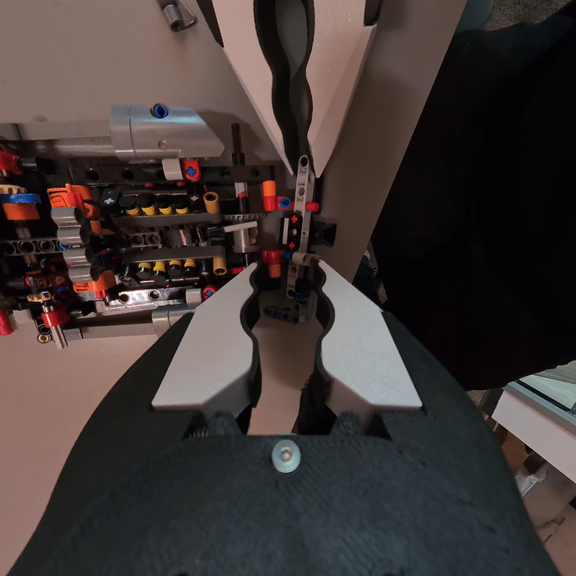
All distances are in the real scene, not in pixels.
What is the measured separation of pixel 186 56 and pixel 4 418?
10.43 inches

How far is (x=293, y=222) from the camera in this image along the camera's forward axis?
0.149m

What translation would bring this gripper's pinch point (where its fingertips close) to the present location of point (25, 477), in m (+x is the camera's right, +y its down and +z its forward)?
(-0.199, 0.159, 0.031)

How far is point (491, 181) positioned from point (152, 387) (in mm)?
347

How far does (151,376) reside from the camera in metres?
0.069

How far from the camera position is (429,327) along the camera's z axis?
37.3 centimetres

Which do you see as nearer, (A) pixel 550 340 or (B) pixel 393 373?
(B) pixel 393 373

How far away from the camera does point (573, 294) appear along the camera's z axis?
239mm

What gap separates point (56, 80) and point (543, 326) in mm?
492

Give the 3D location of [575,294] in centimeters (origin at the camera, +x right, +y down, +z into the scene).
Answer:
(28.4, 0.7, 23.9)

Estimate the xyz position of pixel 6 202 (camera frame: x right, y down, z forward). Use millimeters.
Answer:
(-136, -42, 117)

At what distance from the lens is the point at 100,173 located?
0.122 m

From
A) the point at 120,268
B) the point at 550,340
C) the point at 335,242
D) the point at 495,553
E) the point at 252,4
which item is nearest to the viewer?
the point at 495,553

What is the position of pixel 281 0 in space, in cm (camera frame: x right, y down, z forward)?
(-0.3, -16.3, 13.7)

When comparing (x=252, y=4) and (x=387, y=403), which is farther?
(x=252, y=4)

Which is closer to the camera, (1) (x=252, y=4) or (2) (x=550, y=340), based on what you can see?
(1) (x=252, y=4)

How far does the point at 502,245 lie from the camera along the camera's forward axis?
0.266 m

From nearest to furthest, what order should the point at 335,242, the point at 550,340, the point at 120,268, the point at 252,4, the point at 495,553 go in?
1. the point at 495,553
2. the point at 252,4
3. the point at 120,268
4. the point at 335,242
5. the point at 550,340

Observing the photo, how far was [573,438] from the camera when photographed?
3.343 feet

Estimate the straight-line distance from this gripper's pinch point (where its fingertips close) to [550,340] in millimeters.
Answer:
377

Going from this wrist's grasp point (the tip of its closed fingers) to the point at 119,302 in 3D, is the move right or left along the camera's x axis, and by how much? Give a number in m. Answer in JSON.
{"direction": "left", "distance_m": 0.099}

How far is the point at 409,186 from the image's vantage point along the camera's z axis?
32.3 centimetres

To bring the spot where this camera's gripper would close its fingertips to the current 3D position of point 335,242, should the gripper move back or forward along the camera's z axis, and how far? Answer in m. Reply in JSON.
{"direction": "forward", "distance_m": 0.030}

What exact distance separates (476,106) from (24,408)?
18.96 inches

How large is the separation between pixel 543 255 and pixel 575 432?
4.577 ft

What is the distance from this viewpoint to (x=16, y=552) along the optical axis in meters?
0.199

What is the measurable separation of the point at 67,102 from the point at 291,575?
0.212 m
